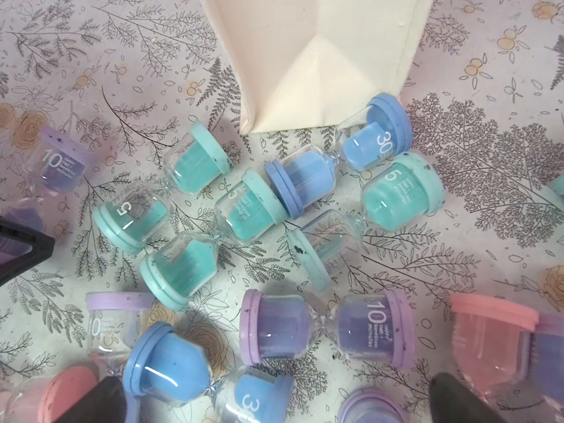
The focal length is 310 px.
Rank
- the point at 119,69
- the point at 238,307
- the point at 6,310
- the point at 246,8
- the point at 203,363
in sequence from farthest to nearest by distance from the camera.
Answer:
the point at 119,69 > the point at 6,310 > the point at 238,307 > the point at 203,363 > the point at 246,8

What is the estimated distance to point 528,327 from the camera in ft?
0.555

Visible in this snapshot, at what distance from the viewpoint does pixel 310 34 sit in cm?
20.2

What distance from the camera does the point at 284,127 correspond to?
260 millimetres

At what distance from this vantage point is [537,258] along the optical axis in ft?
0.708

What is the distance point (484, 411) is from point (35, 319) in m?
0.304

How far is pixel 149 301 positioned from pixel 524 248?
264 mm

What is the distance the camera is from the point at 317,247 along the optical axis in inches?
8.53

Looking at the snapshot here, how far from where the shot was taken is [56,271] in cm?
25.4

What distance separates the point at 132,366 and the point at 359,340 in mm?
138

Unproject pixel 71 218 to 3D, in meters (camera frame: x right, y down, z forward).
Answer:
(-0.184, 0.006, 0.267)

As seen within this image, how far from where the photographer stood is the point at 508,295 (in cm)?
21.1

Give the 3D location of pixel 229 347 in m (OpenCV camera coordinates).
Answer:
(-0.038, 0.092, 0.224)

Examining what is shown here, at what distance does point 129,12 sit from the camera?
1.069ft

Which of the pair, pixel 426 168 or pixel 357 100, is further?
pixel 357 100

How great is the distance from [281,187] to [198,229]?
85 mm

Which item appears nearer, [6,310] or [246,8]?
[246,8]

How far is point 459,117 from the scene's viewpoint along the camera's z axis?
0.251 meters

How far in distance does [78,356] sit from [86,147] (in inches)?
6.66

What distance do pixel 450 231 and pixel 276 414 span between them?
0.165m

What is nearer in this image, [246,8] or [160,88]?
[246,8]

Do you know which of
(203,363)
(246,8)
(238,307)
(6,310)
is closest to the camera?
(246,8)

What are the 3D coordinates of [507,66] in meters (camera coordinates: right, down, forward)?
(0.183, -0.110, 0.259)
